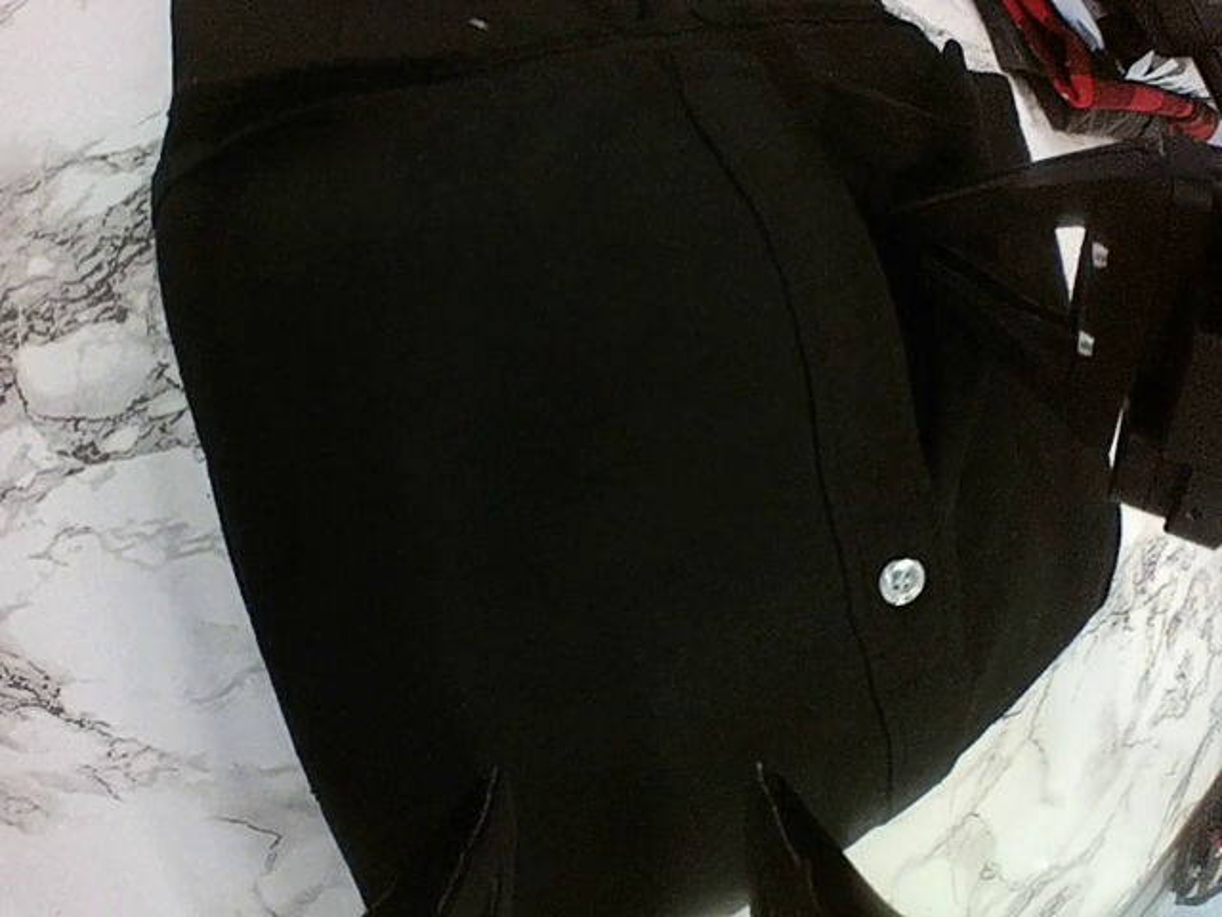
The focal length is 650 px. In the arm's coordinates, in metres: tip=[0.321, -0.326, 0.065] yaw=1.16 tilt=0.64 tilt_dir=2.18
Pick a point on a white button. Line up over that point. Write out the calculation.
White button: pixel (900, 579)
Going straight down, the gripper lands at: (565, 741)
Error right in the picture: about 0.082 m
Error up in the picture: about 0.030 m
Picture right, in the arm's axes = (cos(yaw), sin(yaw)) = (cos(1.16), sin(1.16)) = (0.399, 0.917)
Picture up, in the arm's axes = (-sin(yaw), cos(yaw)) = (-0.917, 0.399)
Move = error right * picture right + error up * picture up = 0.082 * (0.399, 0.917) + 0.030 * (-0.917, 0.399) = (0.005, 0.087) m
Goal = tip + move = (0.321, -0.326) + (0.005, 0.087) = (0.326, -0.239) m
Length of the move = sqrt(0.005^2 + 0.087^2) = 0.087 m
Lined up before the move (within 0.02 m)? 0.087 >= 0.02, so no
